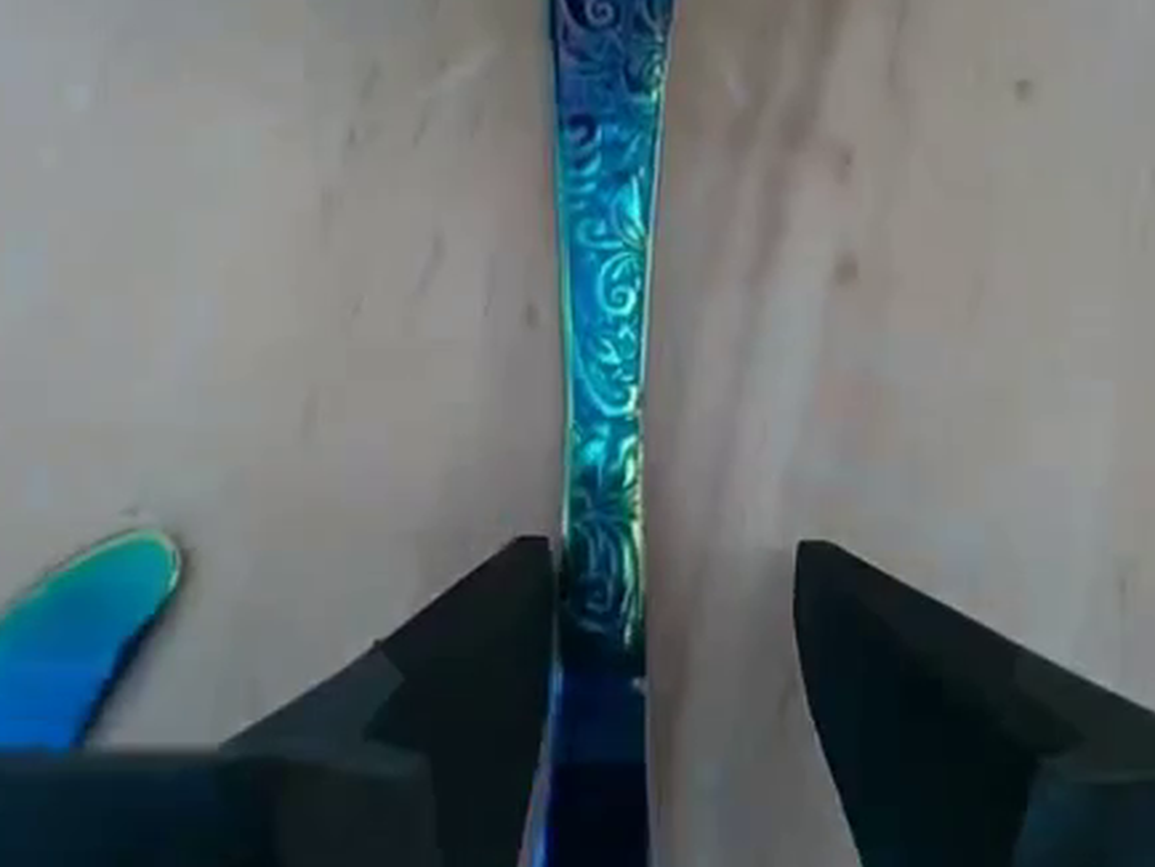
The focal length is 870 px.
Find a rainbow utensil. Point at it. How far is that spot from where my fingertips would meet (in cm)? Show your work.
Where the fingertips would meet: pixel (682, 578), depth ≈ 10.9 cm
Rainbow utensil: pixel (11, 698), depth ≈ 10.4 cm
Ahead = object depth − fingertip depth = 10.4 − 10.9 = -0.5 cm
Right of the fingertips ≈ -8.2 cm
Down from the fingertips ≈ 1.4 cm
Distance = √(ahead² + right² + down²) = √((-0.5)² + (-8.2)² + 1.4²) = 8.3 cm
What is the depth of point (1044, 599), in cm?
11.8
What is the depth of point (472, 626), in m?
0.078
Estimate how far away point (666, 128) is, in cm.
12.5
